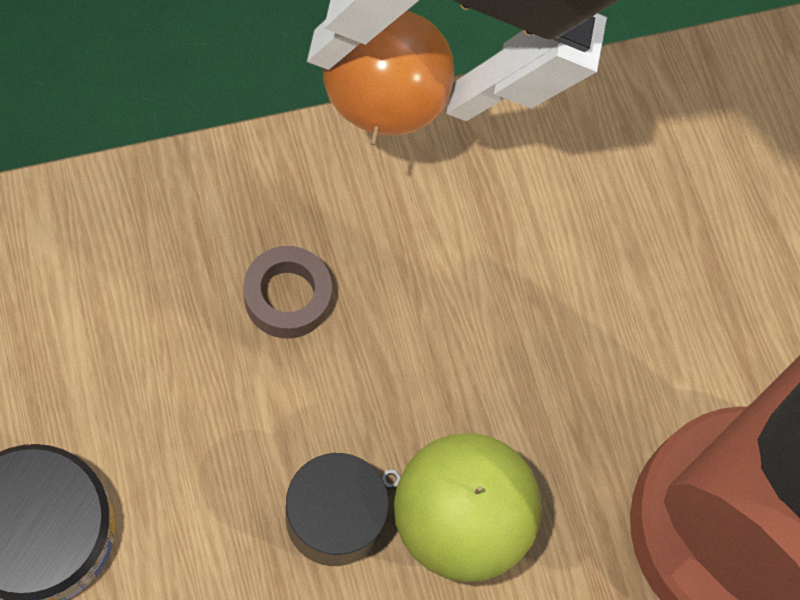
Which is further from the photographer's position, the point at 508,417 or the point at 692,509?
the point at 508,417

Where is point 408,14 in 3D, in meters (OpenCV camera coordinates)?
(0.005, -0.154, 0.728)

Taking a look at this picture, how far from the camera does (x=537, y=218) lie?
0.842 meters

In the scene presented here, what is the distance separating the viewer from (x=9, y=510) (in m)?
0.719

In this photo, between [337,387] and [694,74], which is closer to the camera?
[337,387]

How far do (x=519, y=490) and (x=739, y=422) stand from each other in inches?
4.71

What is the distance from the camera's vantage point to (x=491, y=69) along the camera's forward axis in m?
0.709

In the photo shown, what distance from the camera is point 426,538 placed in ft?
2.320

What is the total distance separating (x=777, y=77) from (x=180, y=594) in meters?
0.506

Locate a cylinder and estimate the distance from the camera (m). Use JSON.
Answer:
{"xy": [336, 509], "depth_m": 0.729}

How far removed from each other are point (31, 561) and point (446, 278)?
0.958ft

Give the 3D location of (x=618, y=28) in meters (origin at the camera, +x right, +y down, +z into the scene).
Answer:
(0.260, -0.323, 1.602)

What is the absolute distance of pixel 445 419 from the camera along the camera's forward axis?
31.20 inches

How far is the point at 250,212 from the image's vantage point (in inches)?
32.58

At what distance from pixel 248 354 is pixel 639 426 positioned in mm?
236

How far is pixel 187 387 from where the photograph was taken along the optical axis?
30.95 inches

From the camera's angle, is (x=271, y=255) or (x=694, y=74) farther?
(x=694, y=74)

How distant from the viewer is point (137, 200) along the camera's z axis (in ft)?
2.704
